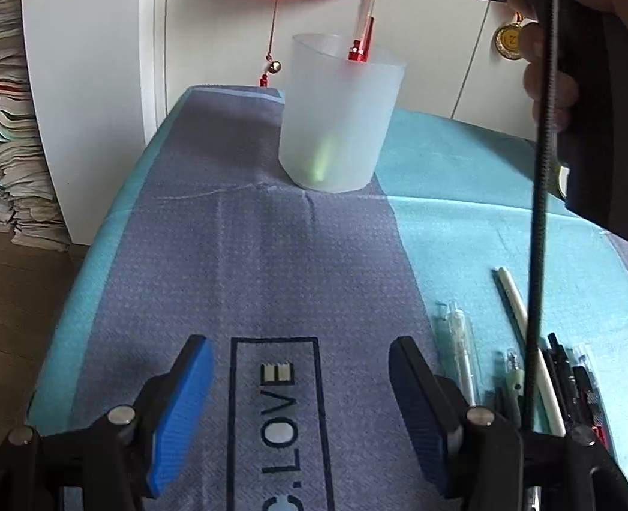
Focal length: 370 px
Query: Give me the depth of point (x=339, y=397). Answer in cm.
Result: 14.8 cm
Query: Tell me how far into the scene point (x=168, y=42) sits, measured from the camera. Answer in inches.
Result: 19.7 in
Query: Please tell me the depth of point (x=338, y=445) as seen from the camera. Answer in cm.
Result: 13.2 cm
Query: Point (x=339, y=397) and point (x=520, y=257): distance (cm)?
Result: 17.7 cm
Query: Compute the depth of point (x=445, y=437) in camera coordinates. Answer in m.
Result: 0.069 m
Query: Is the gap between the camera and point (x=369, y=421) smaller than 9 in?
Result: Yes
